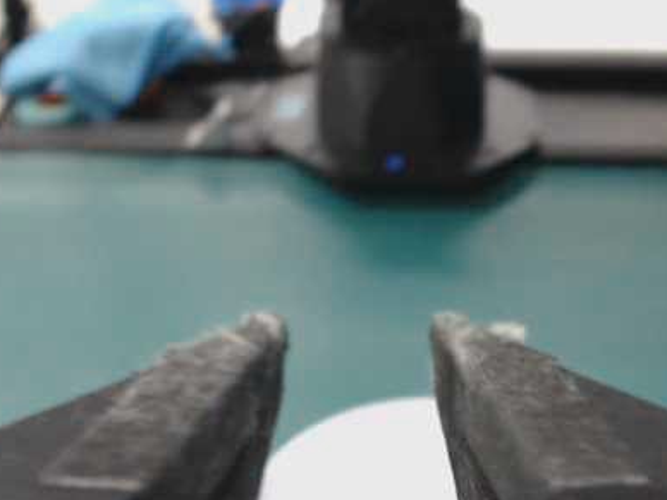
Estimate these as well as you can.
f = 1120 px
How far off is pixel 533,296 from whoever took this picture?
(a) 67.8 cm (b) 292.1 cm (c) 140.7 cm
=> (a) 67.8 cm
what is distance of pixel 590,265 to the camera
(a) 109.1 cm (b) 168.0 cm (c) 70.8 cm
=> (c) 70.8 cm
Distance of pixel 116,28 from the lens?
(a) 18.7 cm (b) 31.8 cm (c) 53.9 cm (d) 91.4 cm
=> (d) 91.4 cm
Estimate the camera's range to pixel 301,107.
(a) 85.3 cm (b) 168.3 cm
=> (a) 85.3 cm
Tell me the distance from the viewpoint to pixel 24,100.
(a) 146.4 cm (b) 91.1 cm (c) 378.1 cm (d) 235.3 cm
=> (b) 91.1 cm
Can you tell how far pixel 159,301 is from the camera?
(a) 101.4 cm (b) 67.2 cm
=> (b) 67.2 cm
